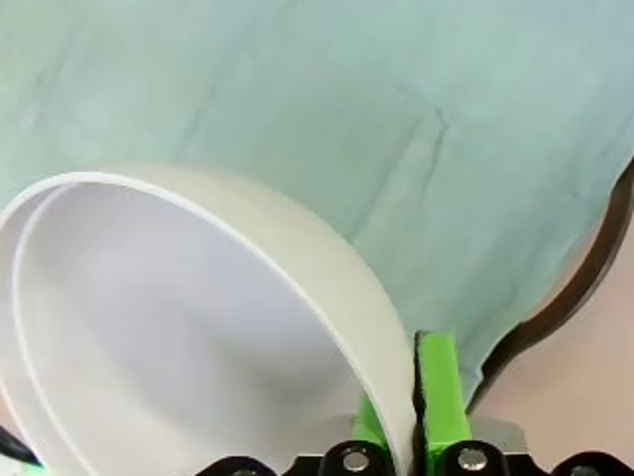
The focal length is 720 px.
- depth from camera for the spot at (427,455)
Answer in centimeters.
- about 11.9 cm
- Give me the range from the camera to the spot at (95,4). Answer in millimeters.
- about 379 mm
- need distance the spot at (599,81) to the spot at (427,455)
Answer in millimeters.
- about 261 mm
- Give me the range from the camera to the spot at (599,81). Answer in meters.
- about 0.323 m
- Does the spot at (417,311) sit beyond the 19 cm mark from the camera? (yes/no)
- yes
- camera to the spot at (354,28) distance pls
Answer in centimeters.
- about 35.0 cm
